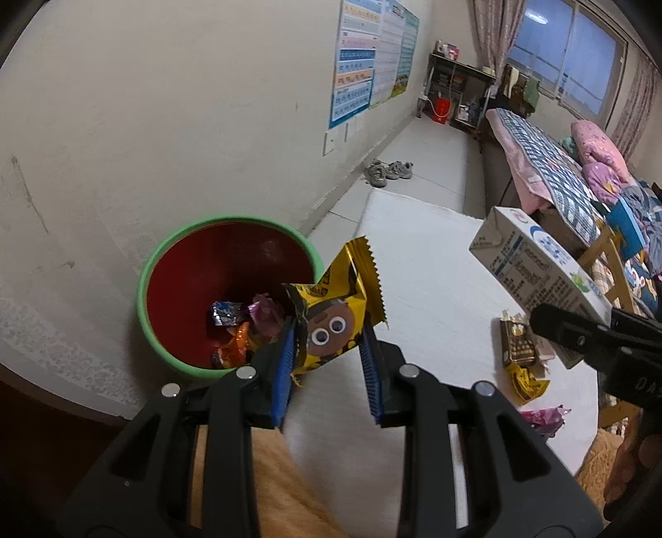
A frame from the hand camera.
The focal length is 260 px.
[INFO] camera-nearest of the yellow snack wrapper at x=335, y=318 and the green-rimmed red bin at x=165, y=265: The yellow snack wrapper.
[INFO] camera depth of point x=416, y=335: 11.6 inches.
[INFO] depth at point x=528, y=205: 24.9 inches.
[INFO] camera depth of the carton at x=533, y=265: 4.4 inches.
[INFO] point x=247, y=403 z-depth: 2.6 inches.
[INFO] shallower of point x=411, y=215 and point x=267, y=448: Point x=267, y=448.
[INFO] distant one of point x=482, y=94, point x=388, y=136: Point x=482, y=94.
